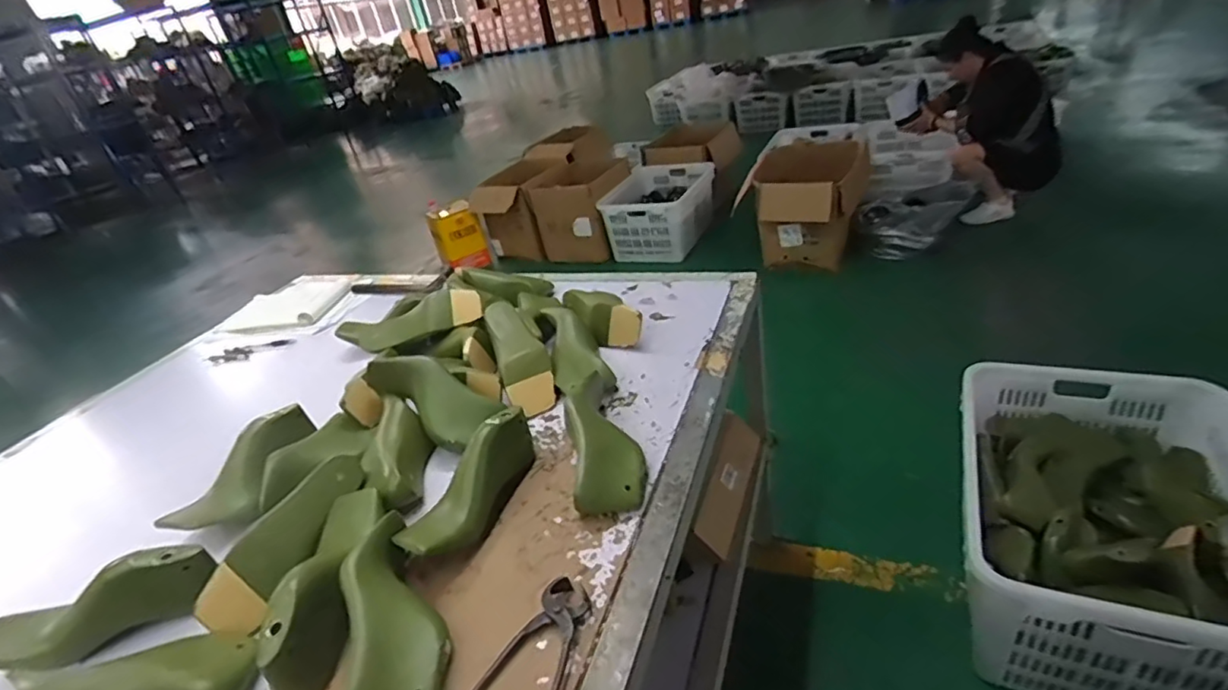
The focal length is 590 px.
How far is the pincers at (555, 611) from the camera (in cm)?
52.1
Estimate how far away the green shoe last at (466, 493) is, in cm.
67.9
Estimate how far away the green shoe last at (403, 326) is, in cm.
105.0
